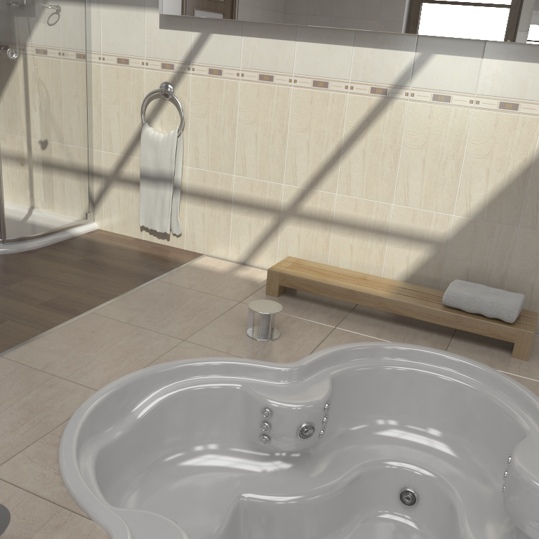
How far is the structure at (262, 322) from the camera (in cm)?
272.9
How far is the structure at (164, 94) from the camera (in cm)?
349.9
